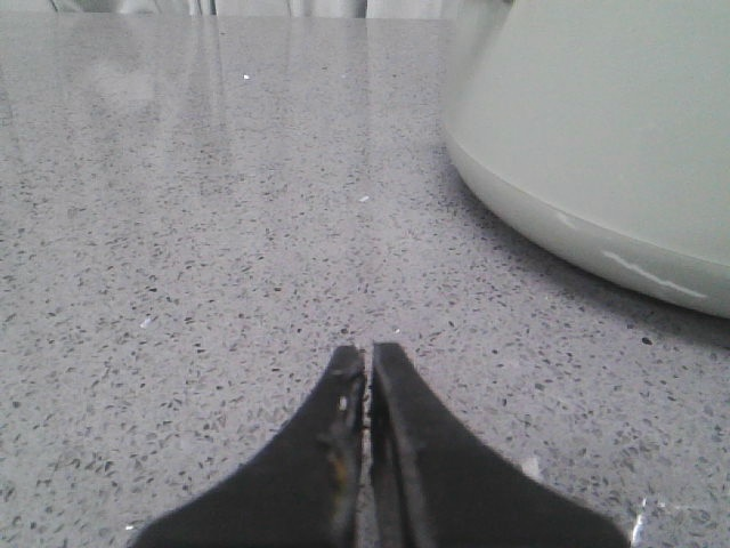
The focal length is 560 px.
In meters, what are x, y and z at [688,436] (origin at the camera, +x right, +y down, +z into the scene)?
(0.095, 0.054, 0.167)

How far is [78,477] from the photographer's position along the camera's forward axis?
0.150 meters

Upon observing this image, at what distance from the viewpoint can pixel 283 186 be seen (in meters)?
0.288

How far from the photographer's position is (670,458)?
0.161 meters

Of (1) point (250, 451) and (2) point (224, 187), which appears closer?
(1) point (250, 451)

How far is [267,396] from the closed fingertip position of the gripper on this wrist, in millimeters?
67

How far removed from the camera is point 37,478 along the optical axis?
150 millimetres

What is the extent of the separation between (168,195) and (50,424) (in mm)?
136

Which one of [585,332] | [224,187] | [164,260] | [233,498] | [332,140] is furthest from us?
[332,140]

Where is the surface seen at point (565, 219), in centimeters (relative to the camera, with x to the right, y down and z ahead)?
(7.0, -1.1, 19.8)

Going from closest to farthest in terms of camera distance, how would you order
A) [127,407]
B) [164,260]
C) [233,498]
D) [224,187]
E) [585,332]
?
[233,498]
[127,407]
[585,332]
[164,260]
[224,187]

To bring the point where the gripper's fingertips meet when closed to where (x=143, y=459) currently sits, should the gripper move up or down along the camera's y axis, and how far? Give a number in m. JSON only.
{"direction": "down", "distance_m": 0.024}

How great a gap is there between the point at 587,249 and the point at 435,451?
14.7cm

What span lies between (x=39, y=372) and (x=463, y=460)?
16.1cm

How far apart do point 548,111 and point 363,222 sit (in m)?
0.101

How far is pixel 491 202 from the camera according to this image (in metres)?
0.229

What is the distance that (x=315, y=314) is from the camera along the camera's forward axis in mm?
207

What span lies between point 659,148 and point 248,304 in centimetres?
14.7

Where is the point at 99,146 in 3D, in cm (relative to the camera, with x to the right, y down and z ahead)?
(-15.1, -5.9, 32.1)

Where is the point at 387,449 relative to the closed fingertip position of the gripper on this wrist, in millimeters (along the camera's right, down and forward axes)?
(4, -3, -32)

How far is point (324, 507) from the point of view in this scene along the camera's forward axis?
0.057 m

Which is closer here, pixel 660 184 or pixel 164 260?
pixel 660 184

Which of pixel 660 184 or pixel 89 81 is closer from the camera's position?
pixel 660 184

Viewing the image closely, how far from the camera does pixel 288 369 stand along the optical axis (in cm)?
18.4

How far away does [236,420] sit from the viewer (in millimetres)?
167

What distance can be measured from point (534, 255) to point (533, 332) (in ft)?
0.167

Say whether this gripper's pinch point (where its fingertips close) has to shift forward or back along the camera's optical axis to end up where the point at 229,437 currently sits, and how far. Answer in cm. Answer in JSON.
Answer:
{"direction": "forward", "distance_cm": 4.6}
